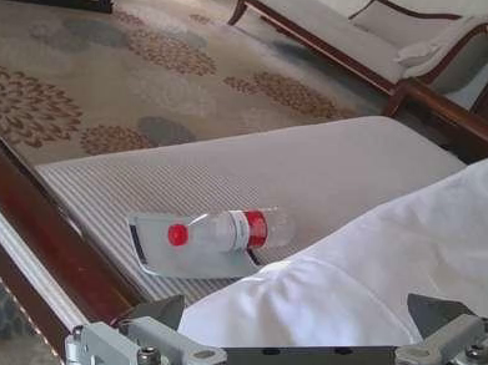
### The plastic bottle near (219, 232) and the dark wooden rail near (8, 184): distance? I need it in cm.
Measured point to point, the plastic bottle near (219, 232) and the dark wooden rail near (8, 184) are 31.0 centimetres apart.

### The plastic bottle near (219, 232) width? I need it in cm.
From the image, the width of the plastic bottle near (219, 232) is estimated at 5.9 centimetres.

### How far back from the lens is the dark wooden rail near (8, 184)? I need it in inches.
The dark wooden rail near (8, 184) appears at a camera distance of 20.1 inches.

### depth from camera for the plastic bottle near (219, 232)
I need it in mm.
The camera sees the plastic bottle near (219, 232) at a depth of 740 millimetres.

